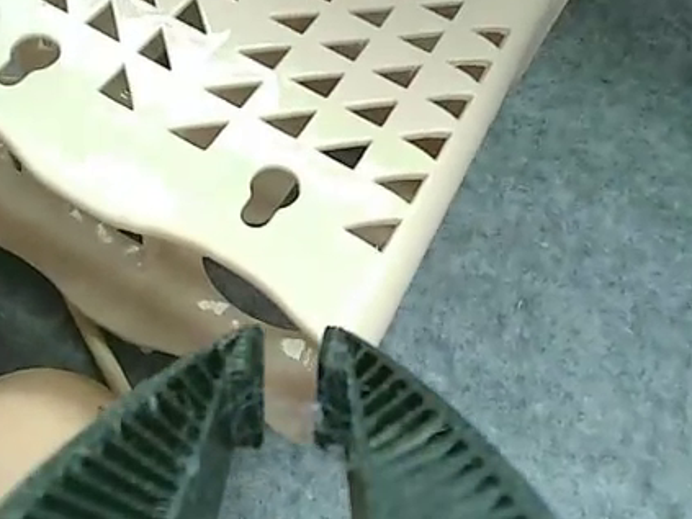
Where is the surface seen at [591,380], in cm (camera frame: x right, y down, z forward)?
(8.0, 3.9, 25.0)

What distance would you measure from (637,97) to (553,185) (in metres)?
0.061

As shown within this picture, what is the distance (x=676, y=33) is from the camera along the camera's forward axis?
12.70 inches

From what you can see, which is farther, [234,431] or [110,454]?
[234,431]

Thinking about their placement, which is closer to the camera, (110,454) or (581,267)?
(110,454)

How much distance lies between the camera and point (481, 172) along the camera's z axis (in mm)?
277

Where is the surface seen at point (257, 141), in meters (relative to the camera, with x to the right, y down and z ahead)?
(-0.022, -0.029, 0.178)

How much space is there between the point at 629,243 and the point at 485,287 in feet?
0.195

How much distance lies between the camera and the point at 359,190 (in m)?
0.176

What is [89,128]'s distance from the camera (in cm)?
17.1

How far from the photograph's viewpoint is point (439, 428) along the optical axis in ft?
0.341

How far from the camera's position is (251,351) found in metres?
0.124

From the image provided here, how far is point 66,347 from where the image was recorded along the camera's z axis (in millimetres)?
226

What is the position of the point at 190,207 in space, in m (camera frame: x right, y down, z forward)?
(-0.035, -0.012, 0.166)

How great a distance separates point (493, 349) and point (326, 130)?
4.13 inches

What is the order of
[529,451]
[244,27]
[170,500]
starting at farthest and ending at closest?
[529,451] → [244,27] → [170,500]

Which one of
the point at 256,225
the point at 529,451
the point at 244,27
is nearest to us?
the point at 256,225

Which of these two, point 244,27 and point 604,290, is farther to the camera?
point 604,290

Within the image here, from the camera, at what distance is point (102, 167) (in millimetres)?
166

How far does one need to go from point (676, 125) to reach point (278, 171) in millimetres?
197

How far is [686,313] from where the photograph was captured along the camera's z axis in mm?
266

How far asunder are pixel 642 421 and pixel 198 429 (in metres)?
0.186
